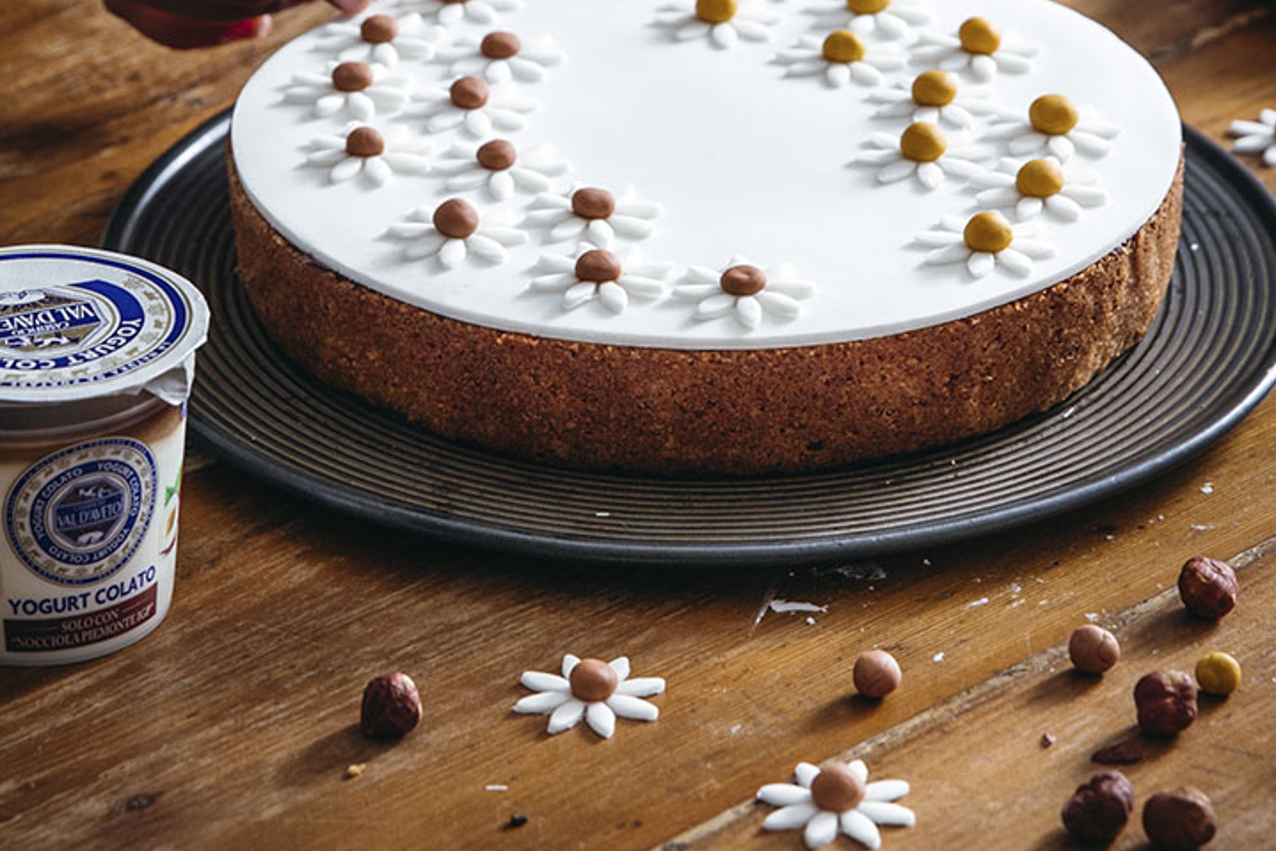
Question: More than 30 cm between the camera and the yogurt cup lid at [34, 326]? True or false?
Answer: true

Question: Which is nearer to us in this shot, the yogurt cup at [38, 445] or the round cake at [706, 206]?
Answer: It's the yogurt cup.

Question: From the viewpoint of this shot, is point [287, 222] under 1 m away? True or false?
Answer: true

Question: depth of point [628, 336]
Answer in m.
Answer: 0.694 m.

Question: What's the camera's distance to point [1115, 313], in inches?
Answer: It's roughly 29.0 in from the lens.

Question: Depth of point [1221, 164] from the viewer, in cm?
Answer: It's about 82.8 cm away.

